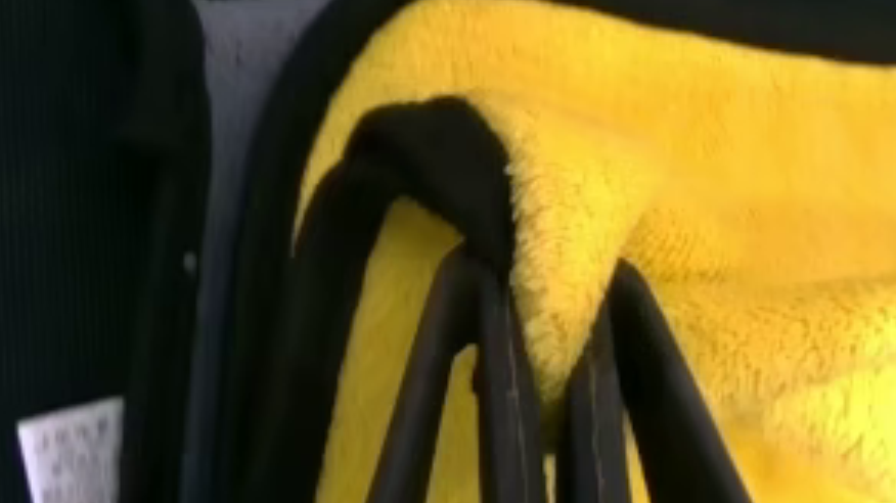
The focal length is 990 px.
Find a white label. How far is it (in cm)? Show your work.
Position in the image: (75, 489)
Opposite edges: (32, 501), (117, 485)
Size in the image = sqrt((117 - 32)^2 + (501 - 485)^2) = 86 px
Real size: about 1.2 cm
Depth = focal length * real size / size in the image = 990 * 1.2 / 86 = 13.8 cm
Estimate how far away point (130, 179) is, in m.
0.16
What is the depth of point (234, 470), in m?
0.16
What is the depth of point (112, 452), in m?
0.15
